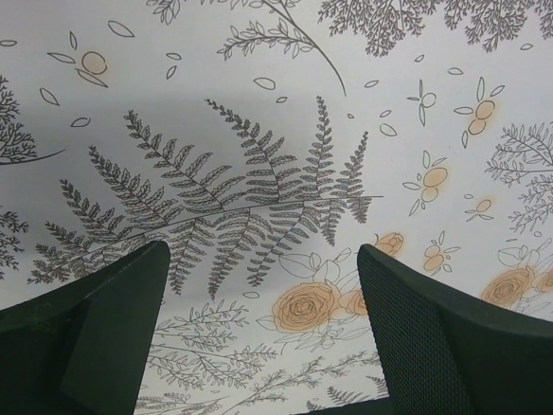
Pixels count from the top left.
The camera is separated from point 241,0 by 12.1 cm.
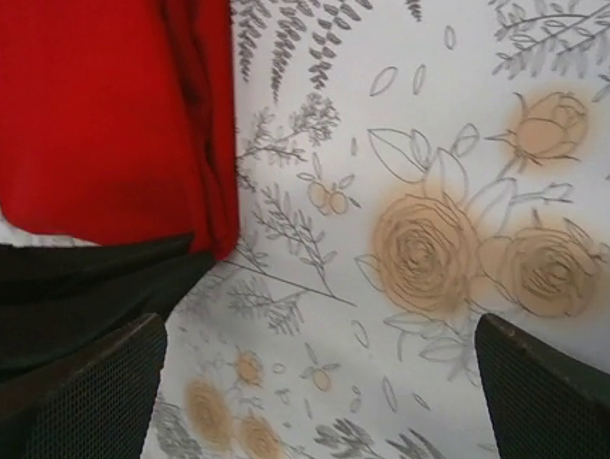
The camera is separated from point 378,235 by 19.2 cm.
